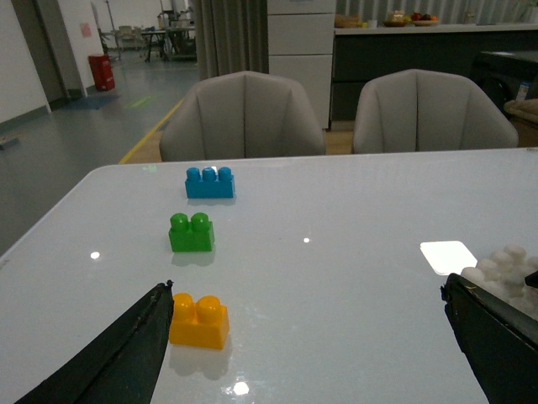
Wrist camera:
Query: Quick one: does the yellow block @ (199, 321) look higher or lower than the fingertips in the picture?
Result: lower
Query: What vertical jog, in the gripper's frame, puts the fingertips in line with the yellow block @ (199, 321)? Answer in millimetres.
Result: 221 down
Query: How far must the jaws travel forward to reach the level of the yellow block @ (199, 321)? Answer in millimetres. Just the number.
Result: 176
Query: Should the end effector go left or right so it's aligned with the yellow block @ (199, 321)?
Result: left
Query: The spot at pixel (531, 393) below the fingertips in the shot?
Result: yes
